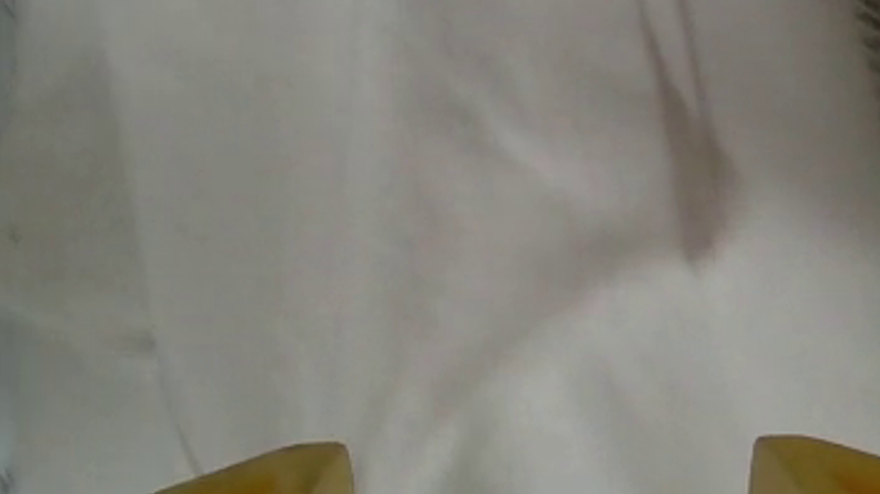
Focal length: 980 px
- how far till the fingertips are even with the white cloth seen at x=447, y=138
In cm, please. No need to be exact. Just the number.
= 11
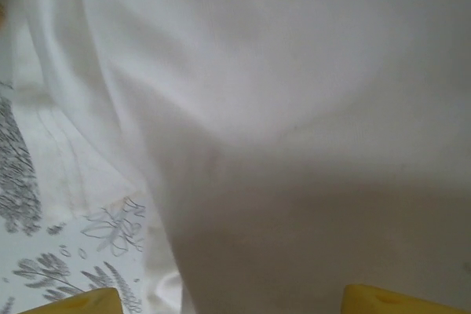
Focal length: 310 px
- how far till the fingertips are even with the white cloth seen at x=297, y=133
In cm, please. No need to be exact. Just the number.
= 6
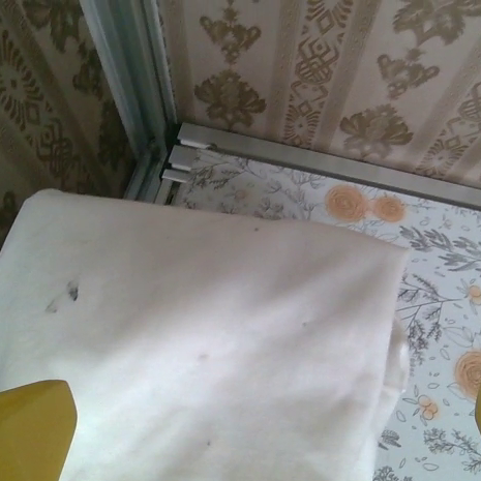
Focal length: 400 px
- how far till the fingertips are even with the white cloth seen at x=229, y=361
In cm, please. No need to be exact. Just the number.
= 6
